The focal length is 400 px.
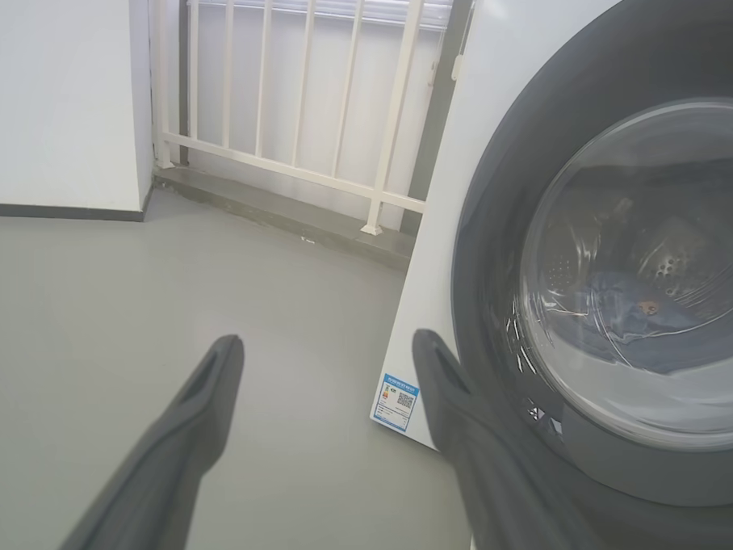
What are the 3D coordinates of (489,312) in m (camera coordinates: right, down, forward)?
(0.168, 0.054, 0.553)

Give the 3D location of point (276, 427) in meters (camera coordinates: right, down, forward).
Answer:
(-0.165, 0.282, 0.699)

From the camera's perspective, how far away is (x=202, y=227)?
5.087ft

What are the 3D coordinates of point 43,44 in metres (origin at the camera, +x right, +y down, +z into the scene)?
(-1.008, -0.728, 1.169)

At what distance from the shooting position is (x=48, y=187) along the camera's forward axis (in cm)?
132.6

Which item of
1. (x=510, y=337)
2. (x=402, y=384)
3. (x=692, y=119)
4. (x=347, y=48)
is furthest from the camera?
(x=347, y=48)

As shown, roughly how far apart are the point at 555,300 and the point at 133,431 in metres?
0.704

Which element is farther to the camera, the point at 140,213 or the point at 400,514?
the point at 140,213

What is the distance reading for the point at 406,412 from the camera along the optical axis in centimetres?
69.9

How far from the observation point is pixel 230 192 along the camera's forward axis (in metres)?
1.682

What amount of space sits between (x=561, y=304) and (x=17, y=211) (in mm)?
1707

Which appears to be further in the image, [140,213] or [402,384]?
[140,213]

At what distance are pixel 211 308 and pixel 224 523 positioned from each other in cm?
60.9

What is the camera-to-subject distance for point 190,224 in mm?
1560

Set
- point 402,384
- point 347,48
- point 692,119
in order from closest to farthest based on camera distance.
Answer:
point 692,119 < point 402,384 < point 347,48

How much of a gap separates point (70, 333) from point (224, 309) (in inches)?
13.77

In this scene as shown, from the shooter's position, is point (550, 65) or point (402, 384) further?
point (402, 384)

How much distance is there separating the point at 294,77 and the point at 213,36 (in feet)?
1.310

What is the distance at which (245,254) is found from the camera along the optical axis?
139.5 cm

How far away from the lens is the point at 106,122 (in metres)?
1.320

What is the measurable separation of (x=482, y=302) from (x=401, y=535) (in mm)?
363

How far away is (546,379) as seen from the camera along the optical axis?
1.833 feet

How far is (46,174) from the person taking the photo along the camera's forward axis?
1.310 metres
